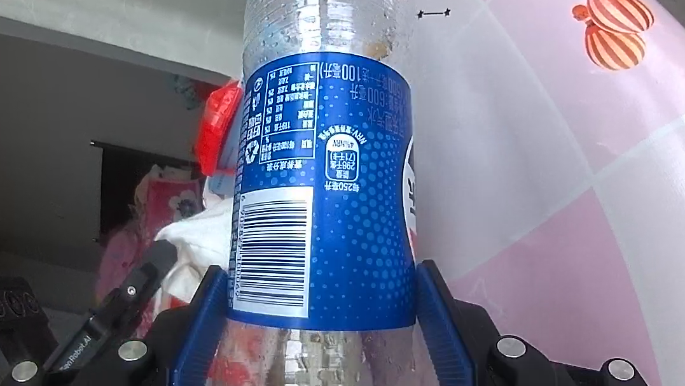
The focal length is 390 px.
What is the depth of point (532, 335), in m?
0.112
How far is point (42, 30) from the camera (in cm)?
67.6
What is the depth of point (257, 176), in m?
0.110
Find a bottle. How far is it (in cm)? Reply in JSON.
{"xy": [316, 383], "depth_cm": 8.9}
